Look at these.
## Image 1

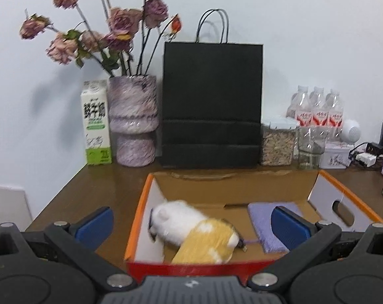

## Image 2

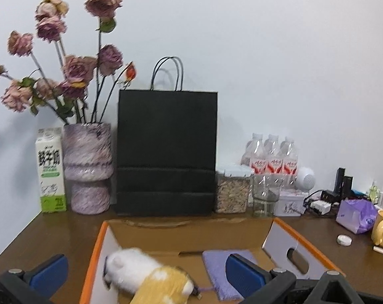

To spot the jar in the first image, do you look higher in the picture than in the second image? yes
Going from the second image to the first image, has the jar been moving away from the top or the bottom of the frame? the bottom
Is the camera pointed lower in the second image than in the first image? no
